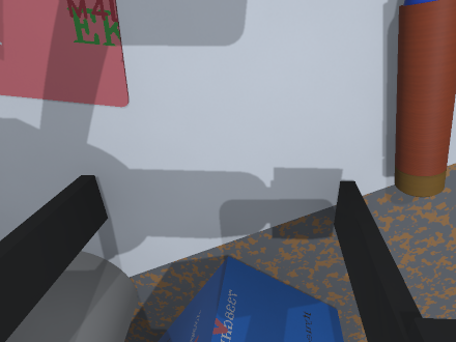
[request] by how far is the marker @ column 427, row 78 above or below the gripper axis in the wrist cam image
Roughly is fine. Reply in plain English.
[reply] The marker @ column 427, row 78 is 2 inches up.
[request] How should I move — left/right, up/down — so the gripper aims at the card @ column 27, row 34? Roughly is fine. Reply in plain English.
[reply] Approximately 2 inches to the left and 3 inches up.
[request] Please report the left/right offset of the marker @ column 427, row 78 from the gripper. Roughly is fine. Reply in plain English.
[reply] About 3 inches to the right.
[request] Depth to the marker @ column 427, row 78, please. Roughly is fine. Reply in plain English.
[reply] It's 3 inches away.
